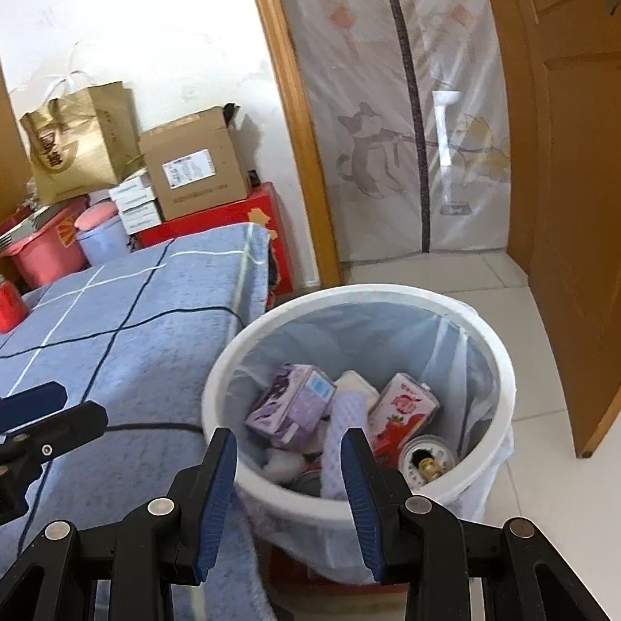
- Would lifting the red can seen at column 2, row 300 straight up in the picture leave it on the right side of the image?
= no
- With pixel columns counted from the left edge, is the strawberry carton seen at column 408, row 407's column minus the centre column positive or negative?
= positive
